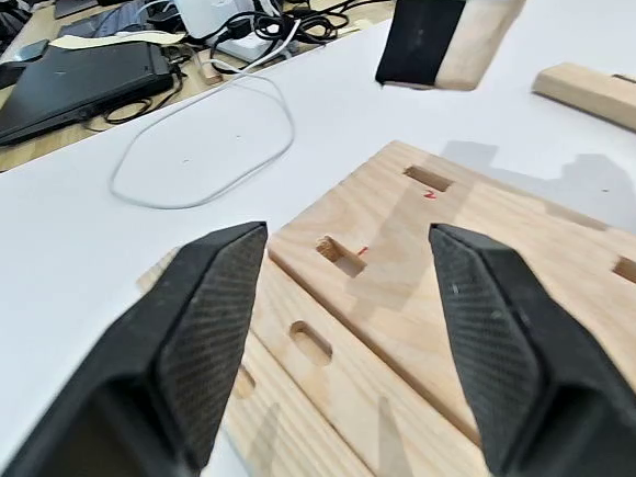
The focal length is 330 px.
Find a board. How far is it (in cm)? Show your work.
Location: (388, 424)
Edge pixels: (328, 420), (381, 361)
Size in pixels = √((381 − 328)² + (420 − 361)²) = 79 px
True size ≈ 3.5 cm
Distance from the camera = focal length × true size / size in pixels = 330 × 3.5 / 79 = 14.6 cm
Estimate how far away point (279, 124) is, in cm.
36.2
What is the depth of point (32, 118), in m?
0.441
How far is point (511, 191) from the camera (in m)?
0.219
